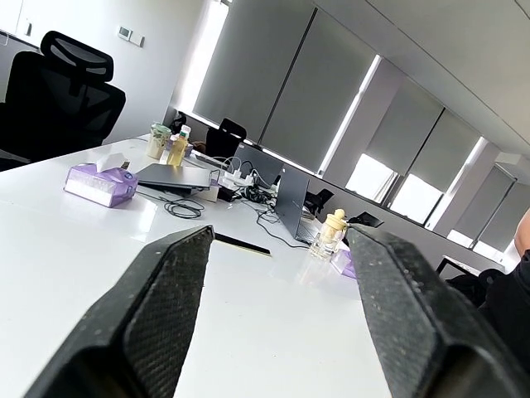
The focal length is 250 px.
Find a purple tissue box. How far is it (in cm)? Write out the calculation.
Pixel: (99, 184)
Edge pixels: (95, 202), (106, 169)
Size in pixels = sqrt((106 - 95)**2 + (202 - 169)**2) = 35 px
Real size ~ 7.5 cm
Distance from the camera = focal length * real size / size in pixels = 250 * 7.5 / 35 = 53.6 cm
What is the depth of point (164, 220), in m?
0.620
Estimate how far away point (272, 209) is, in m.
1.245
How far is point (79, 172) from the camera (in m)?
0.527
